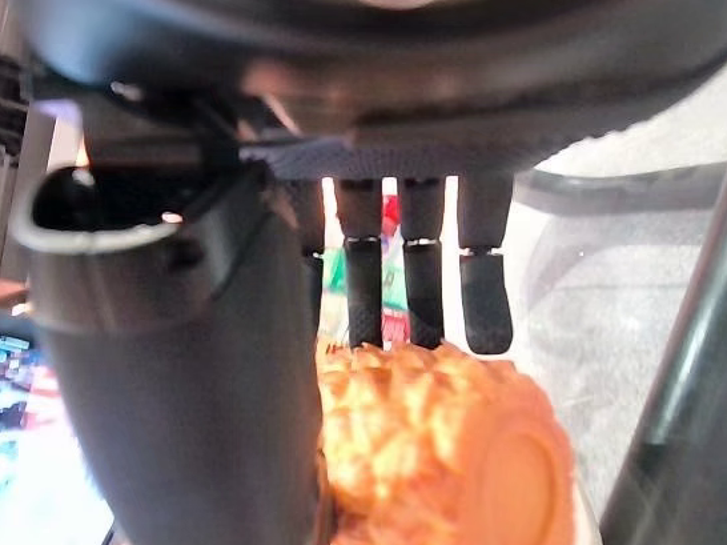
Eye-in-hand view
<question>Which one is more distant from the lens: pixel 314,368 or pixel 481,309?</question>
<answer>pixel 481,309</answer>
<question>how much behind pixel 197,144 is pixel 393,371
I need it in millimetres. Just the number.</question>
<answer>56</answer>
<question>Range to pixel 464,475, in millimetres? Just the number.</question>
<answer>90</answer>
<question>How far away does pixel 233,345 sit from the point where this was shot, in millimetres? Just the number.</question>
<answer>54</answer>
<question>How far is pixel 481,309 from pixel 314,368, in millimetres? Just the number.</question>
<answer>69</answer>
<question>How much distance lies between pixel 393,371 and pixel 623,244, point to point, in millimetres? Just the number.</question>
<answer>605</answer>
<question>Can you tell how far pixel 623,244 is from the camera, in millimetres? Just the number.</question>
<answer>579</answer>
